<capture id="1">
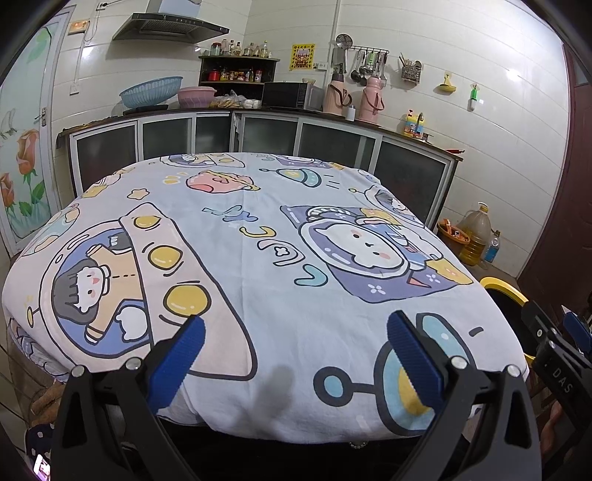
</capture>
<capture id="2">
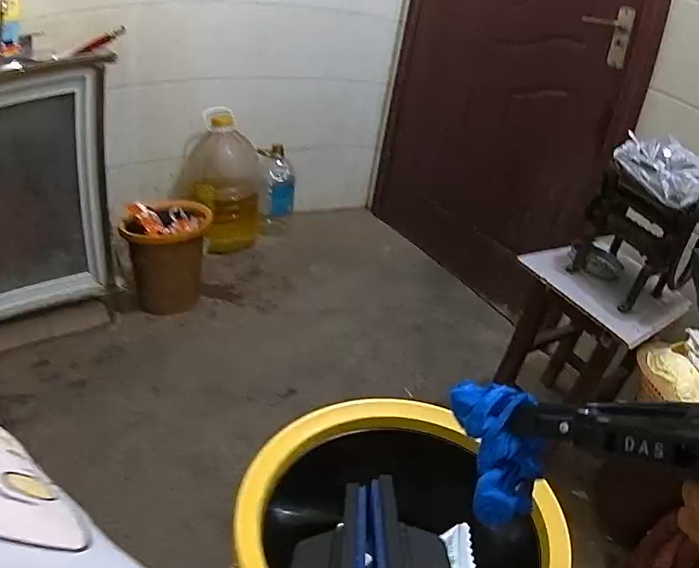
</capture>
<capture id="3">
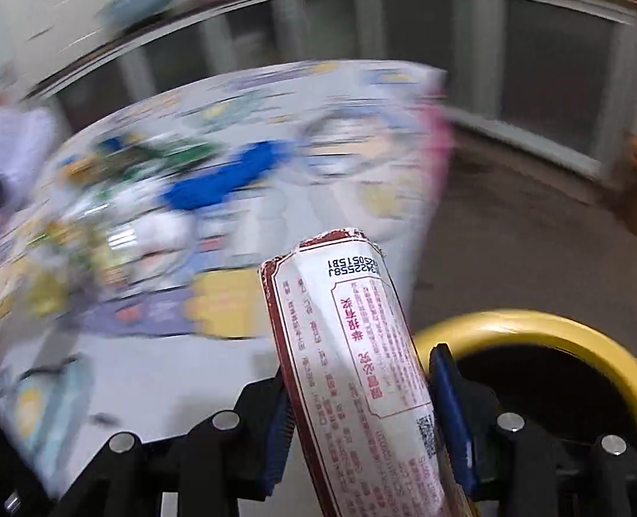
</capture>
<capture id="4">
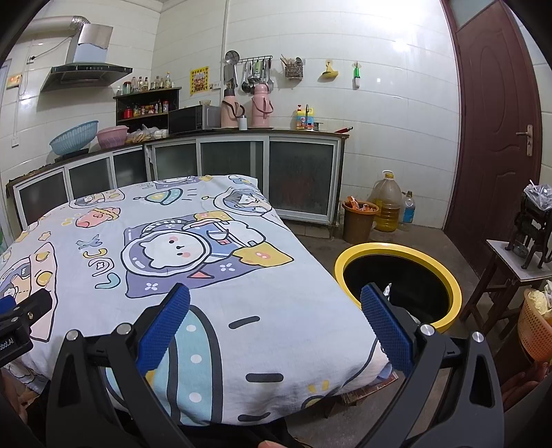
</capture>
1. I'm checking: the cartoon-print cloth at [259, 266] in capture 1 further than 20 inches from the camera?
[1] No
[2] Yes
[1] No
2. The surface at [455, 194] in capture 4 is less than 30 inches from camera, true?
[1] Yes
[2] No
[2] No
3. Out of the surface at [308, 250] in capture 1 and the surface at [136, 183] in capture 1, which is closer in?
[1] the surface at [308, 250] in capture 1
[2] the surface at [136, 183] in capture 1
[1] the surface at [308, 250] in capture 1
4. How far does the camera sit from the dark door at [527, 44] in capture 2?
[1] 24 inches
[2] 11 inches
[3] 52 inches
[3] 52 inches
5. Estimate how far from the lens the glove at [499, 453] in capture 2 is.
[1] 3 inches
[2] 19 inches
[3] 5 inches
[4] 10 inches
[4] 10 inches
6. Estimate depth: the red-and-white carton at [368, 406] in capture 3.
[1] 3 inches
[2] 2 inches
[1] 3 inches
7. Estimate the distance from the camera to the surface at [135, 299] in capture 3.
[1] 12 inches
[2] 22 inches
[1] 12 inches
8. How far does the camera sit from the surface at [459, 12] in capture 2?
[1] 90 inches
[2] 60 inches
[2] 60 inches
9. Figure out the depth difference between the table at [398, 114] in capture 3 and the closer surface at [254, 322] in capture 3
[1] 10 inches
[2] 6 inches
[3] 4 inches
[1] 10 inches
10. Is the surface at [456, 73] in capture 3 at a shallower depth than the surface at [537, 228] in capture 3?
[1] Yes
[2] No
[2] No
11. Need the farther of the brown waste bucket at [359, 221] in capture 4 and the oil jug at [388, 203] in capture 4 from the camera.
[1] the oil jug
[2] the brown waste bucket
[1] the oil jug
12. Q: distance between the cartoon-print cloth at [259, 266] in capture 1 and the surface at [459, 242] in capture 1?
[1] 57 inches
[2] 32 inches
[1] 57 inches
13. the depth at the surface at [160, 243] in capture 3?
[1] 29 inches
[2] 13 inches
[2] 13 inches
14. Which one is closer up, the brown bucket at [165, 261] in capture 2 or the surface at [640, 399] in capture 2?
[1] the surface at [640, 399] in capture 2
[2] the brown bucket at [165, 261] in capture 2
[1] the surface at [640, 399] in capture 2
